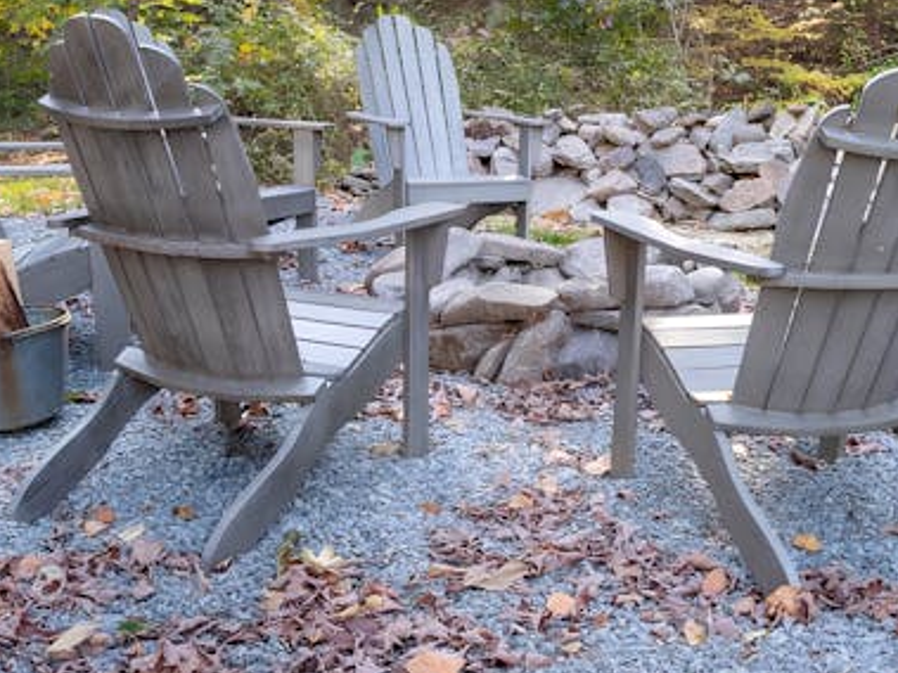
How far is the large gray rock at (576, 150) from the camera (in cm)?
573.4
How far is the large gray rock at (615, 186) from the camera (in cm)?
544.5
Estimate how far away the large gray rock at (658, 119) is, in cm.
600.8
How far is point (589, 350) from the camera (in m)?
3.074
